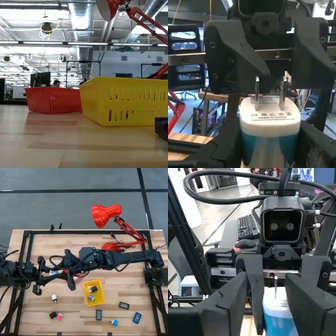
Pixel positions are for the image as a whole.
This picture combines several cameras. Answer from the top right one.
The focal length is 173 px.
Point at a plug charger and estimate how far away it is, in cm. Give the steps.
Location: (269, 127)
Edge pixels: (242, 136), (297, 135)
Apparent size = √((297 - 242)² + (136 - 135)²) = 55 px
Physical size ≈ 2.8 cm
Distance from the camera = focal length × physical size / apparent size = 173 × 2.8 / 55 = 8.8 cm
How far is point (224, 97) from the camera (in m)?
2.037
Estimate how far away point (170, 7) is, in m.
4.698
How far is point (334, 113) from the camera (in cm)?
511.3
